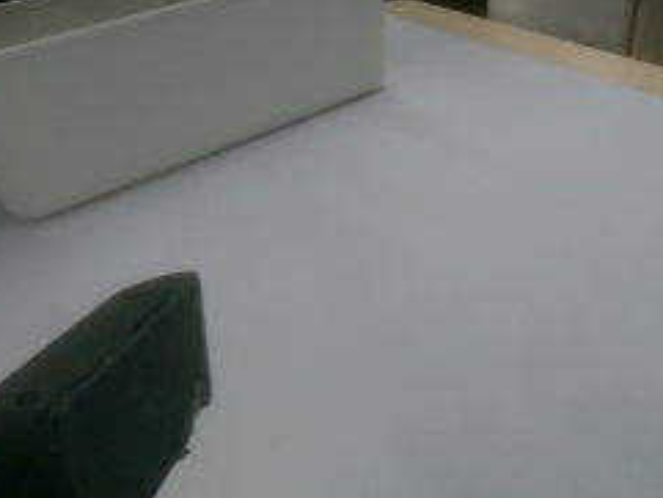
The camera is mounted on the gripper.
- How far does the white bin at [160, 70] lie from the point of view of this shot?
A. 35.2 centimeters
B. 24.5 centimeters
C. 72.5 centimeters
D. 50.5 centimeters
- A
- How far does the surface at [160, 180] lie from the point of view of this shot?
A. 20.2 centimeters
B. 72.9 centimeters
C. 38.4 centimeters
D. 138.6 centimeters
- C
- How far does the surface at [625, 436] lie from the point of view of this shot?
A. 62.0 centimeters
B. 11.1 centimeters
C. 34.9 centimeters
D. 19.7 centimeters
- D
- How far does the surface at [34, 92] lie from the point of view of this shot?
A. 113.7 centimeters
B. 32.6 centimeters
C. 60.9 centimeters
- B
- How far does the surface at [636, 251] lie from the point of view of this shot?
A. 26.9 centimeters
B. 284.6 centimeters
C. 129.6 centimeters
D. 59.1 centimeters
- A
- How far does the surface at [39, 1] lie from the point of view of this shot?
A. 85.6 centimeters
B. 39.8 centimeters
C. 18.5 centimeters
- B
